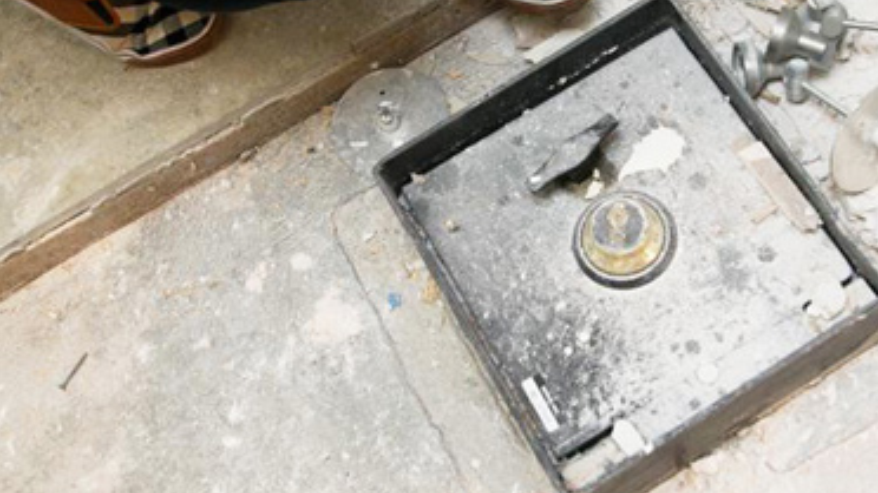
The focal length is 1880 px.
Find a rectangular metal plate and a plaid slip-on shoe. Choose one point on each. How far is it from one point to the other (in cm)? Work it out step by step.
Rectangular metal plate: pixel (662, 329), depth ≈ 166.3 cm
Plaid slip-on shoe: pixel (107, 17), depth ≈ 175.1 cm
Difference across the image ≈ 58.4 cm
Depth difference = 175.1 - 166.3 = 8.8 cm
Straight-line distance = √(difference across the image² + depth difference²) = √(58.4² + 8.8²) = 59.1 cm
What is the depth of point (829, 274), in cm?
165.9
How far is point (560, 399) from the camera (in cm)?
164.7
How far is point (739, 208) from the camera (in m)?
1.70
